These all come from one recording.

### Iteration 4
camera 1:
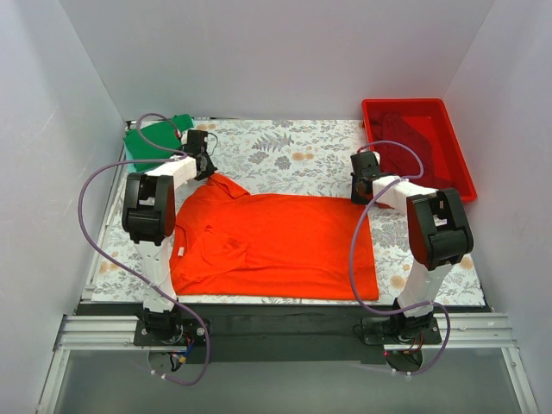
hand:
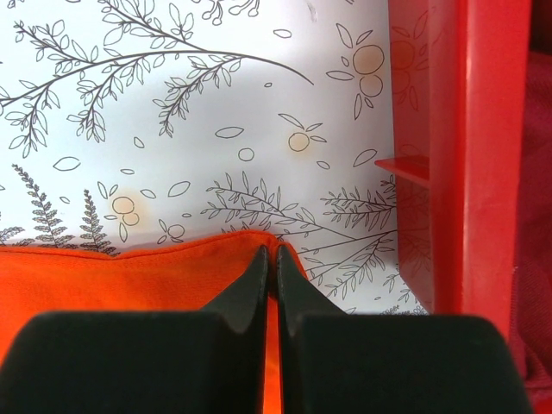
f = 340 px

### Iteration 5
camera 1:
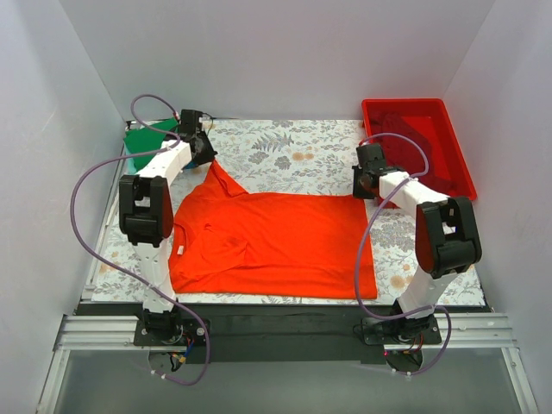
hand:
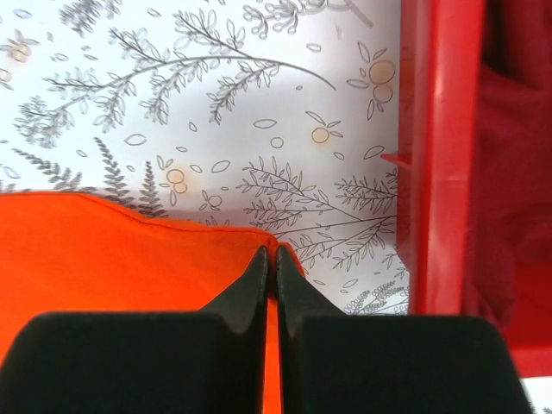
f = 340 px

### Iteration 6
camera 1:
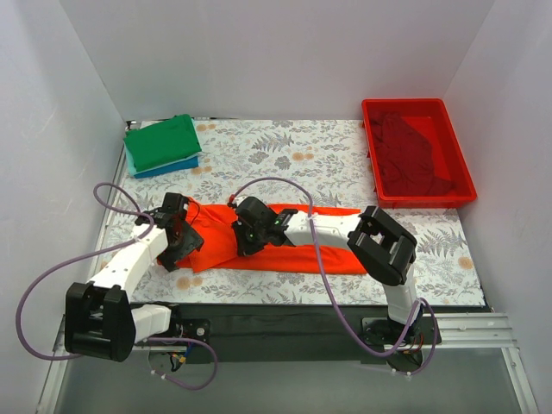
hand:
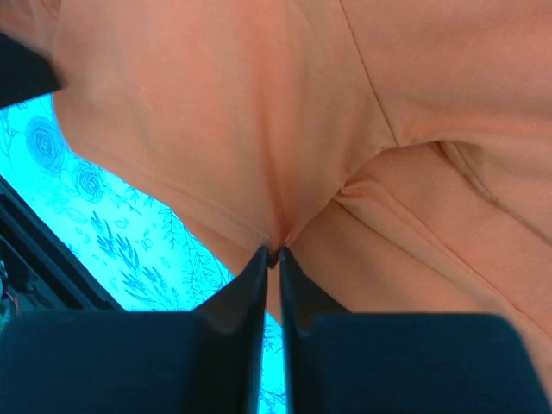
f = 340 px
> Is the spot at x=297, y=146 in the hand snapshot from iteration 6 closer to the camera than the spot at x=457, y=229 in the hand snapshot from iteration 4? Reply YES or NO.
NO
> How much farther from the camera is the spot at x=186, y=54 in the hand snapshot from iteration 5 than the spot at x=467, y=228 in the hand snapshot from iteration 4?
90 millimeters
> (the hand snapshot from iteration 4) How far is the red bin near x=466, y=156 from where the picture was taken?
68 millimeters
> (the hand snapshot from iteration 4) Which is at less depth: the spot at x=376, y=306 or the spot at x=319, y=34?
the spot at x=319, y=34
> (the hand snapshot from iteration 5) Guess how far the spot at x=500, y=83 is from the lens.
108 millimeters
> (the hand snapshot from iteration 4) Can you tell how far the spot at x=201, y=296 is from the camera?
150 millimeters
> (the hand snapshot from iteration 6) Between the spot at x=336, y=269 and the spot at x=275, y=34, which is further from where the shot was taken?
the spot at x=336, y=269
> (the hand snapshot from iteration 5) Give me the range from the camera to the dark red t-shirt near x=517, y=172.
167 millimeters
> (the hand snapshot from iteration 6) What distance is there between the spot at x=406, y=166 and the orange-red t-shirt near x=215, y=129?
83 millimeters
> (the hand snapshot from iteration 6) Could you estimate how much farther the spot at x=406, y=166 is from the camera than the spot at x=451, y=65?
23 millimeters
